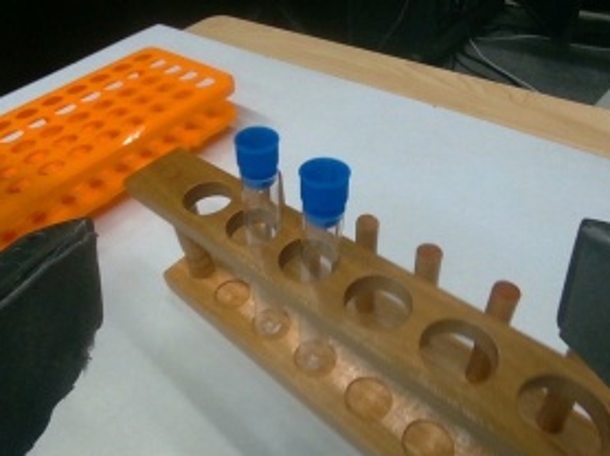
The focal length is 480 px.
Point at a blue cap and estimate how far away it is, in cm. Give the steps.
Position in the image: (323, 172)
Endpoints: (324, 158), (324, 226)
Apparent size = 226 - 158 = 68 px
Physical size ≈ 2.2 cm
Distance = focal length × physical size / apparent size = 480 × 2.2 / 68 = 15.5 cm
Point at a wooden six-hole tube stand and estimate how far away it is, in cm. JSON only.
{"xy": [453, 397], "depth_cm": 13.3}
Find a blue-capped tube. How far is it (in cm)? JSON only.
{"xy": [255, 139], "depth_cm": 17.0}
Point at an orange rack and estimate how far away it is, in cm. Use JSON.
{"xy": [34, 169], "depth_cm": 31.5}
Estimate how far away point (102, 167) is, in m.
0.323
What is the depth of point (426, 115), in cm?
38.9
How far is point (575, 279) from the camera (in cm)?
8.1
